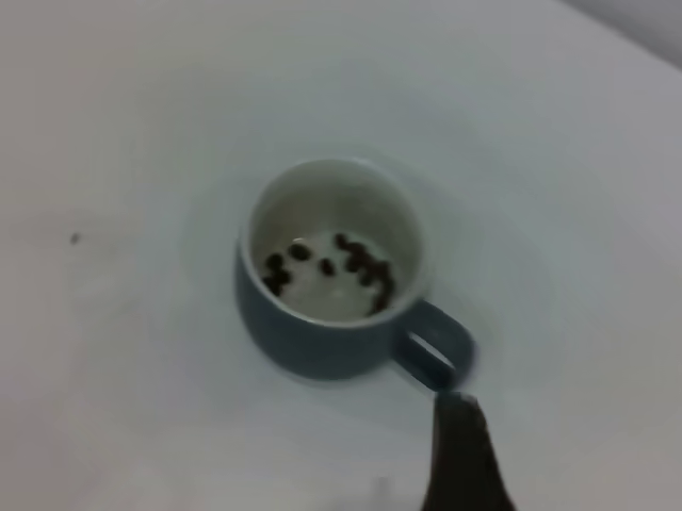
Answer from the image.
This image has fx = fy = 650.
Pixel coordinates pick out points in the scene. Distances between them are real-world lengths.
point (164, 43) → point (344, 55) length - 0.105 m
point (398, 289) depth estimate - 0.323 m
point (542, 249) to point (198, 285) dist - 0.181 m
point (97, 87) camera depth - 0.368 m
